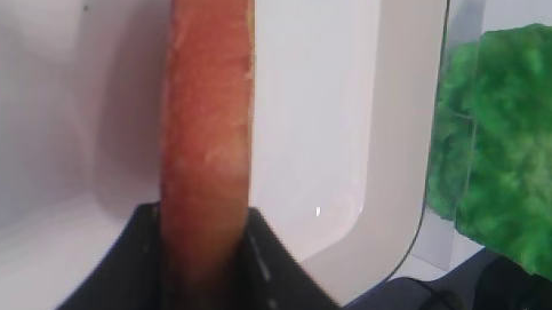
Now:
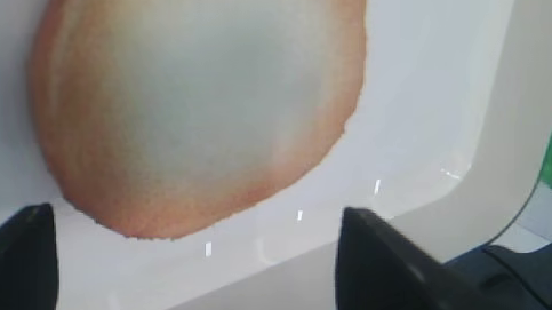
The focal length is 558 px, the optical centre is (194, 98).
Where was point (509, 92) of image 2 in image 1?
[384, 136]
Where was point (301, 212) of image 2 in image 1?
hidden
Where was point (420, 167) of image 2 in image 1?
[313, 214]
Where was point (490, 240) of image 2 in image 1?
[386, 277]
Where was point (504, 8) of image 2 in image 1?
[369, 61]
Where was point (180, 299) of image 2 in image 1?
out of view
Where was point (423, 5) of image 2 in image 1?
[292, 66]
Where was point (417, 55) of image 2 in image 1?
[294, 111]
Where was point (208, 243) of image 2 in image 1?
out of view
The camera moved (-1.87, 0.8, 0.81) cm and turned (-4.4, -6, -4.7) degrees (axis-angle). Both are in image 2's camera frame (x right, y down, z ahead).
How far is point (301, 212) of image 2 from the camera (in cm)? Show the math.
Match in image 1: hidden, so can't triangulate
Depth: about 20.3 cm
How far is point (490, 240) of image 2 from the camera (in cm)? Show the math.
Match in image 1: (386, 277)
Lens distortion: small
Without the rotation = (386, 277) rotated by (4.4, 6, 4.7) degrees = (435, 255)
Disparity in x = 435 - 490 = -55 px
Pixels from centre = 435 - 194 = 241 px
Depth = (focal length * move right - pixels from centre * move ahead) / disparity = (558 * (-1.87) - 241 * 0.81) / (-55) = (-1043.46 - 195.21) / (-55) = -1238.67 / (-55) = 22.5 cm
